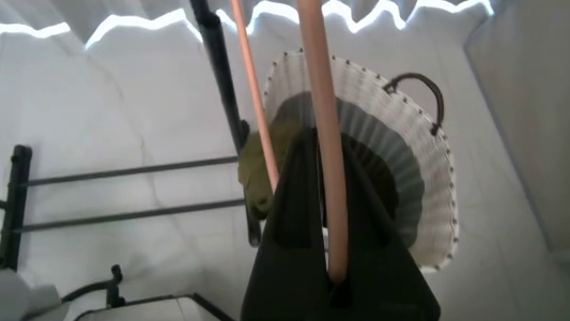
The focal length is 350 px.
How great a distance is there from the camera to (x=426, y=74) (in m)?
1.243

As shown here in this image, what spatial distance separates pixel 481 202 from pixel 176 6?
1232 millimetres

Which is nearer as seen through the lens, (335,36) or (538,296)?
(538,296)

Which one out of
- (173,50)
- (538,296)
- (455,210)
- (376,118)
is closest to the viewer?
(455,210)

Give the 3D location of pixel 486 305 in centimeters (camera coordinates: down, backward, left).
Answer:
(42.8, -101.3, -59.4)

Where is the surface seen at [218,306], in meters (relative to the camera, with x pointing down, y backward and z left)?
(0.426, -1.015, 0.193)

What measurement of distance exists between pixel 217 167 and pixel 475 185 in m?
0.838

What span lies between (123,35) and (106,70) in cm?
14.8

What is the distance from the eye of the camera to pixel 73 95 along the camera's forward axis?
1.181 metres

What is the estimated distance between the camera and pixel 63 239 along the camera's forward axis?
3.423 ft

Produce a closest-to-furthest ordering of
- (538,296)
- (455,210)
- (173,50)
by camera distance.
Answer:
1. (455,210)
2. (538,296)
3. (173,50)

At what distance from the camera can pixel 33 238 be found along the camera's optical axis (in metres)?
1.041

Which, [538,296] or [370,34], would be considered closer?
[538,296]

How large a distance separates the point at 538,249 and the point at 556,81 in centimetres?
51.3

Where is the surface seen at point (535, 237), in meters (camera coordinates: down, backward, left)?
(0.240, -1.069, -0.786)

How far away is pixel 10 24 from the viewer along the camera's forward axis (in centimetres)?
120.4

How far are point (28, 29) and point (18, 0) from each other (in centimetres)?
13.7

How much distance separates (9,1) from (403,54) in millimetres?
1365

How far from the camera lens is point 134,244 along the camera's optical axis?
1046 mm

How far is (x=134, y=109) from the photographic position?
117.3 cm

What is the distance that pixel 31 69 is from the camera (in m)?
1.201

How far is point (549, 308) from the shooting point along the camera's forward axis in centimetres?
101.9

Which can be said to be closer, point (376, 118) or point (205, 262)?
point (376, 118)
